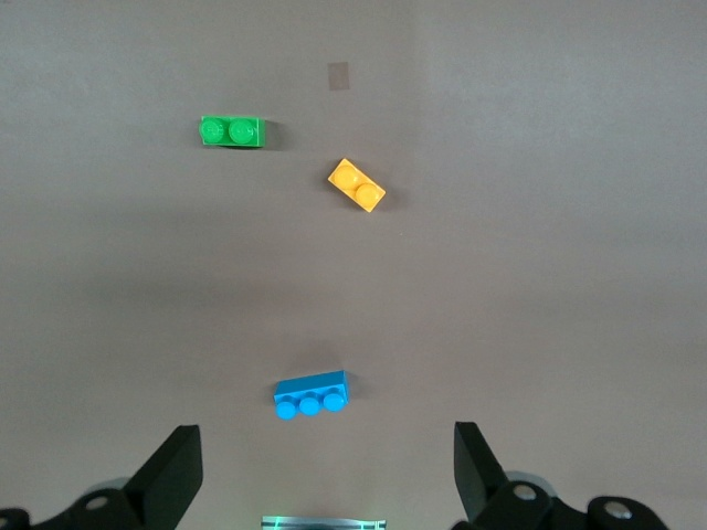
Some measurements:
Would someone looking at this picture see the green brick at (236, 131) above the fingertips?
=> Yes.
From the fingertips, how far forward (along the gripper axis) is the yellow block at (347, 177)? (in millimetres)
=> It's 334 millimetres.
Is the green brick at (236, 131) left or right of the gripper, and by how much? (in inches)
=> 4.7 inches to the left.
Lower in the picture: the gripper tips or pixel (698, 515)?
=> In the picture, pixel (698, 515) appears lower than the gripper tips.
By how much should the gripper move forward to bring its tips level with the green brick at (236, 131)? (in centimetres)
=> It's 31.6 centimetres.
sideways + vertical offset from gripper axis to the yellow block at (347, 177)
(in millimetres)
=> Go 1 millimetre to the left and 138 millimetres up.
